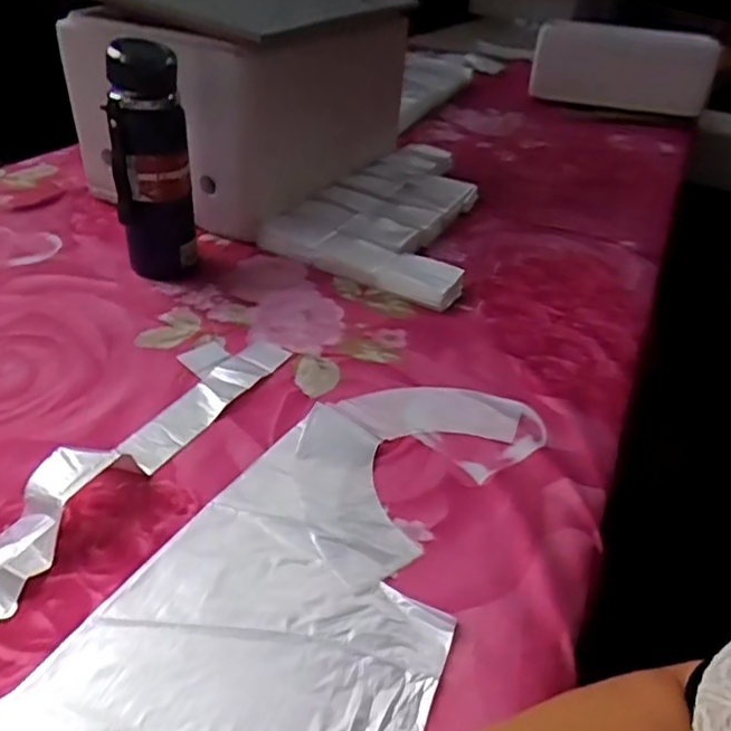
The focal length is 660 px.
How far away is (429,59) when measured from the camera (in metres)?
1.11

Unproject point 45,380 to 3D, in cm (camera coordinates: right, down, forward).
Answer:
(-28.6, 1.4, 58.9)

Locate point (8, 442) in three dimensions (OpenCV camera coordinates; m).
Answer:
(-0.286, 0.061, 0.529)

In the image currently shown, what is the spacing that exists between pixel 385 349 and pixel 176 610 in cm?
33.1

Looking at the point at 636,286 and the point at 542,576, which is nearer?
the point at 542,576

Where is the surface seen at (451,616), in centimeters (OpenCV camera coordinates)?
(5.6, 16.5, 43.2)

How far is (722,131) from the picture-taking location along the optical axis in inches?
44.79

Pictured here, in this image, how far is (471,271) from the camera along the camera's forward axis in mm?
784

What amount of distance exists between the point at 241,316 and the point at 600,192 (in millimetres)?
647

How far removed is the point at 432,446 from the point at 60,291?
0.43 meters

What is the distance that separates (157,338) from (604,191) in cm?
74.9

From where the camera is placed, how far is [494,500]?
0.52 metres

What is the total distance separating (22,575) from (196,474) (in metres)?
0.14

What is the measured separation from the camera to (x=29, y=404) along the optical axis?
1.850 ft

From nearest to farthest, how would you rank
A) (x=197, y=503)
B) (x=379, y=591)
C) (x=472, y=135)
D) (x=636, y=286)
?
(x=379, y=591), (x=197, y=503), (x=636, y=286), (x=472, y=135)

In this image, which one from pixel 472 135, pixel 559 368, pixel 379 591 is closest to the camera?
pixel 379 591

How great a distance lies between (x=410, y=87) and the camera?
1.14 meters

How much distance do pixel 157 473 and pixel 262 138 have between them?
0.42 metres

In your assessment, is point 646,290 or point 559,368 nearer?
point 559,368

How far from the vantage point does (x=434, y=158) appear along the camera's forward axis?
99.5 centimetres

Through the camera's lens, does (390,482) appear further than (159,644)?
Yes

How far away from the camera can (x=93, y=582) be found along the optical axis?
0.44 metres

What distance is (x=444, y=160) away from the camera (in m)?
1.00
